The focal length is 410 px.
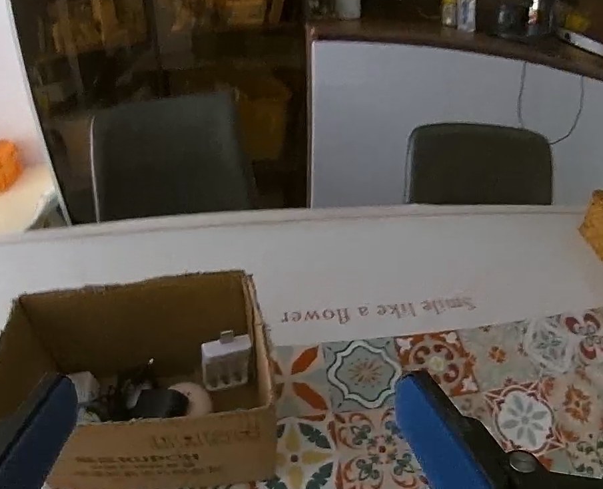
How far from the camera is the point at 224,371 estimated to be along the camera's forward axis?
1.317 feet

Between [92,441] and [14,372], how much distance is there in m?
0.12

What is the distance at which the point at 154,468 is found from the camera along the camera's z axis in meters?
0.29

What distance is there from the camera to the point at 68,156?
120.5cm

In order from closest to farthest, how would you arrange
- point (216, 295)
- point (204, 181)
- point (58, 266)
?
point (216, 295) → point (58, 266) → point (204, 181)

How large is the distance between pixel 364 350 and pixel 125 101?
1066mm

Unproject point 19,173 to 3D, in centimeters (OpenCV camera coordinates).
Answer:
(-115.8, -31.6, 140.2)

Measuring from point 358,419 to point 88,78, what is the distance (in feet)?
3.91

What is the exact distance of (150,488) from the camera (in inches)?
12.74

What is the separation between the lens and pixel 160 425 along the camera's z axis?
24.6 cm

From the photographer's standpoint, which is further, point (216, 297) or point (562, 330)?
point (562, 330)

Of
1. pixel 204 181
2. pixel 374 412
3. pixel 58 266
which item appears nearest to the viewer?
pixel 374 412

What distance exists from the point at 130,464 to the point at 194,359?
6.23 inches

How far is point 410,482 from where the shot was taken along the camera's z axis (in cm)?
35.4

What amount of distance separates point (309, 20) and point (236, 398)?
3.267 ft

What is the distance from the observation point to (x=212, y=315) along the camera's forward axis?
1.285 feet

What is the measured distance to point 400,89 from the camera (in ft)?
3.46

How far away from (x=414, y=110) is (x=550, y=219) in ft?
1.69

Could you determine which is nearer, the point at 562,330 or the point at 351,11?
the point at 562,330

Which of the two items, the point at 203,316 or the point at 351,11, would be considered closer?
the point at 203,316

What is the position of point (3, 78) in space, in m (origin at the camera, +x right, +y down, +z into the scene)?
(-1.156, -0.694, 1.227)

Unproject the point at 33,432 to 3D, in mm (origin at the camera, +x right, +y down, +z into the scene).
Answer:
(-64, 46, 77)

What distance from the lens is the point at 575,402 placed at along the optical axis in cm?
41.8
